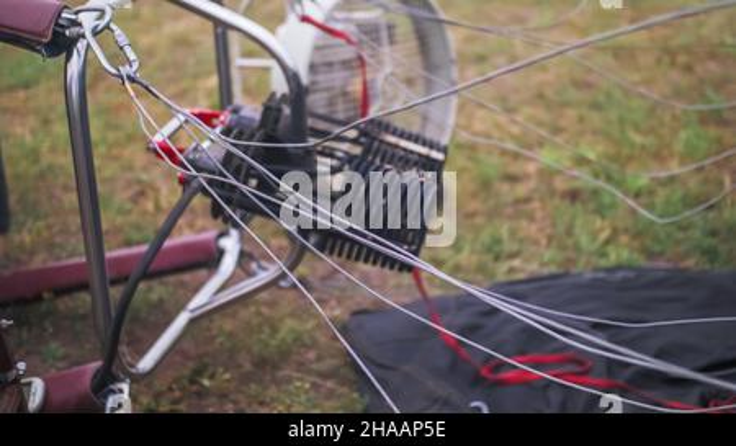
Operator: The black cable at <133, 285> is how far from the camera? Measure in feet. Roughly is fine. Tell me briefly.
Robot: That's 7 ft.
Operator: Do you think the metal clip at <118, 41> or the red webbing strap at <360, 59> is closer to the camera? Tell me briefly.
Robot: It looks like the metal clip is nearer.
Operator: Is the metal frame tube at <85, 183> more than 2.8 ft from where the picture was taken?
Robot: yes
Operator: How much distance separates the camera from point <58, 201>? Measure in feet. Roughly is fine. Tell me briefly.
Robot: It's roughly 10 ft from the lens.
Operator: From where the camera is, is point <653, 232> the more distant one compared to point <499, 329>?
Robot: yes
Operator: Need depth of point <525, 288> from the camera. Measure in feet. Roughly is fine. Tell me briefly.
Robot: Around 9 ft.
Operator: The red webbing strap at <360, 59> and the black cable at <133, 285>: distance? Measure in feet. Roughly is fine. Tell me briefly.
Robot: About 3 ft apart.
